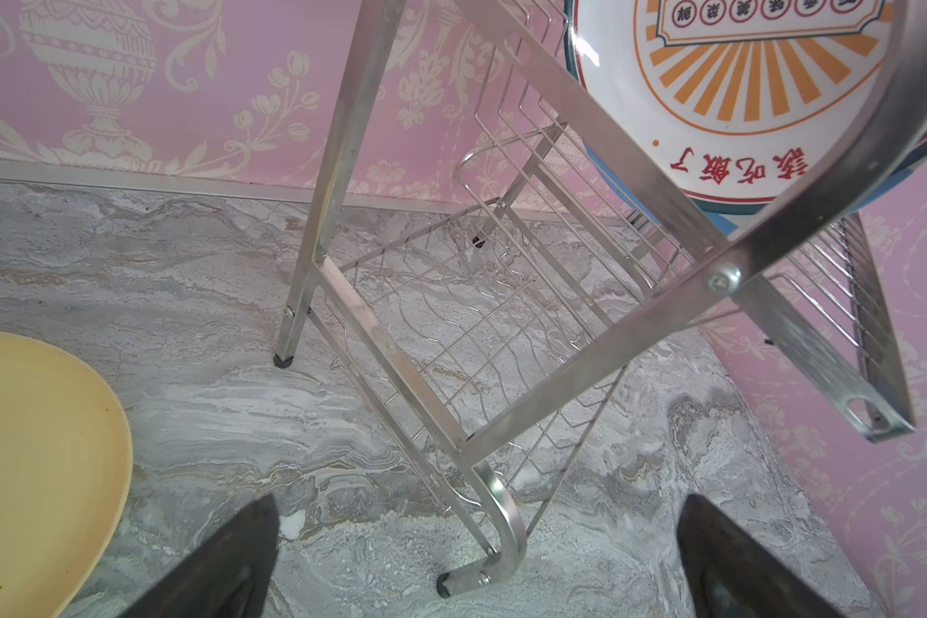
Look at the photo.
fingers closest to the dish rack located at <488, 323> or the yellow plate located at <10, 420>: the yellow plate
